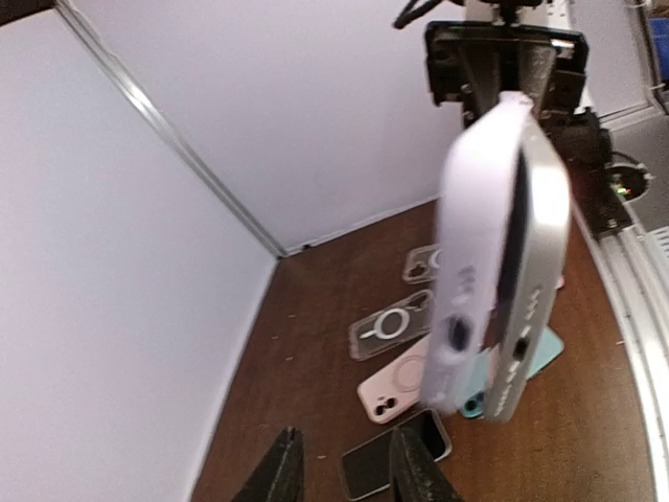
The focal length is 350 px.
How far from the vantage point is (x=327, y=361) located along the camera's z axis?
0.580 metres

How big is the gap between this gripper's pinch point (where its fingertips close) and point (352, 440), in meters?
0.400

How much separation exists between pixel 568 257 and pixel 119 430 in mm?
781

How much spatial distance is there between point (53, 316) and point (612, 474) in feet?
2.633

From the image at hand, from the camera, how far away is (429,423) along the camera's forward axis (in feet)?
1.287

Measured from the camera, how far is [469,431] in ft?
1.187

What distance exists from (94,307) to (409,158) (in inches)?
27.49

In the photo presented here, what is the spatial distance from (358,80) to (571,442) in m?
0.672

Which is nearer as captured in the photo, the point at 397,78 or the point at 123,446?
the point at 123,446

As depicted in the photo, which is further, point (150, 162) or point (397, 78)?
point (150, 162)

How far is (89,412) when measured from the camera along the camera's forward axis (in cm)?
45.8

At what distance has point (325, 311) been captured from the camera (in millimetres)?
679

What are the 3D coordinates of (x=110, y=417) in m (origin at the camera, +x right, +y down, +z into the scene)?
(-0.412, 0.274, 0.486)

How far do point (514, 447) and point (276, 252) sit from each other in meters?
0.800

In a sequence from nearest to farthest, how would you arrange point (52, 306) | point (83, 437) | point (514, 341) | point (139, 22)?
point (514, 341)
point (83, 437)
point (52, 306)
point (139, 22)

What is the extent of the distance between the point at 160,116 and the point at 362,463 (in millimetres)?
855

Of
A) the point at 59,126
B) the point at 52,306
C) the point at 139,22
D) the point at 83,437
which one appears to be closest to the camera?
the point at 83,437

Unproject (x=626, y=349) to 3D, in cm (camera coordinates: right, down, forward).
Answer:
(31.9, 9.9, 30.1)

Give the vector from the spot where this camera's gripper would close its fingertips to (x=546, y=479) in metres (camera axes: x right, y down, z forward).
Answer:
(0.205, 0.169, 0.178)

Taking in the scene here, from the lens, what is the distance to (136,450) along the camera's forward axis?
1.639 ft

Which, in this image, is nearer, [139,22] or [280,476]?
[280,476]

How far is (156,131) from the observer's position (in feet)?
2.472

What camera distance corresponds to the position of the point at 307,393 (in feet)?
1.817

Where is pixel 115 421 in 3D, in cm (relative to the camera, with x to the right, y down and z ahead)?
(-40.5, 28.3, 49.1)

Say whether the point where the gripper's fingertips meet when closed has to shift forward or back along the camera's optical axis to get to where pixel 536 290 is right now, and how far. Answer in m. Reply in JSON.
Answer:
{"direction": "back", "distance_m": 0.037}

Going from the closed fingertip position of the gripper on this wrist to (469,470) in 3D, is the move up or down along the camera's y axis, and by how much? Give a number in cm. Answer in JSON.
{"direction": "down", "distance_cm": 17.8}

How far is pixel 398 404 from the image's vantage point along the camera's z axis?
1.416 feet
